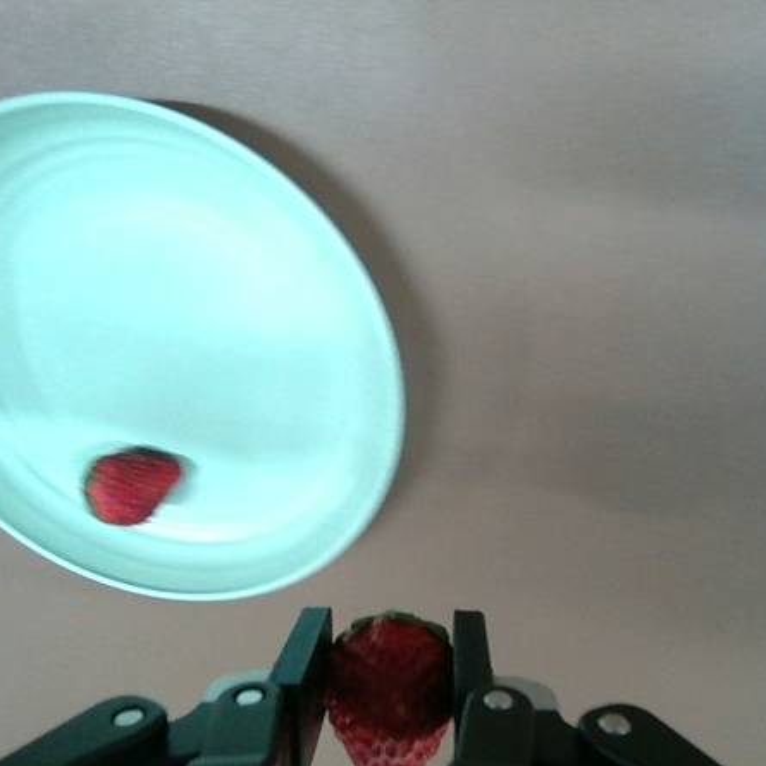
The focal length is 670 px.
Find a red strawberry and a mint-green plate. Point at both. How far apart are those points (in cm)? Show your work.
Red strawberry: at (126, 482), depth ≈ 26.7 cm
Mint-green plate: at (104, 279), depth ≈ 25.1 cm
Offset in the image plane ≈ 7.8 cm
Depth offset = 26.7 − 25.1 = 1.6 cm
Distance = √(offset in the image plane² + depth offset²) = √(7.8² + 1.6²) = 8.0 cm
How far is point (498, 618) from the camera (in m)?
0.308
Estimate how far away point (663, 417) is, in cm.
25.5
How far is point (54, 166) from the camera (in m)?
0.231
